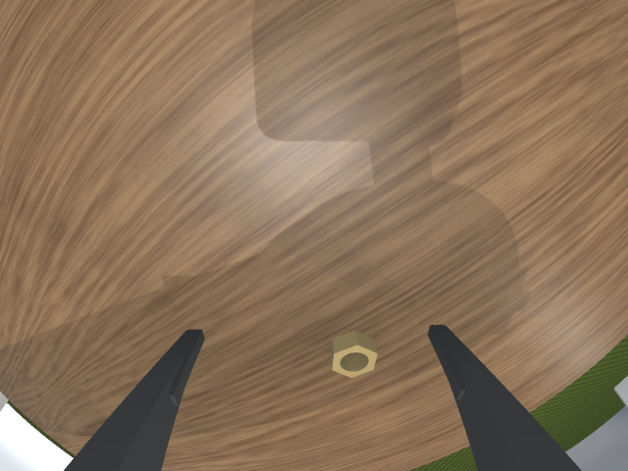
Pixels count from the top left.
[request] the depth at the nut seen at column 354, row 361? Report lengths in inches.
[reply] approx. 4.4 inches
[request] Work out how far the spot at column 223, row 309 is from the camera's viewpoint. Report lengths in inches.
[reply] approx. 4.1 inches
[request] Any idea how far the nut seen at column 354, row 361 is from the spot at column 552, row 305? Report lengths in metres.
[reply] approx. 0.097 metres
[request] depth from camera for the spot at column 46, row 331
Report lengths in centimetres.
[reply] approx. 11.7 centimetres
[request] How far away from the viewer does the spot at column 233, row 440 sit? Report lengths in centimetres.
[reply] approx. 14.6 centimetres
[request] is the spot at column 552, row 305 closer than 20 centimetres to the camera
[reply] yes
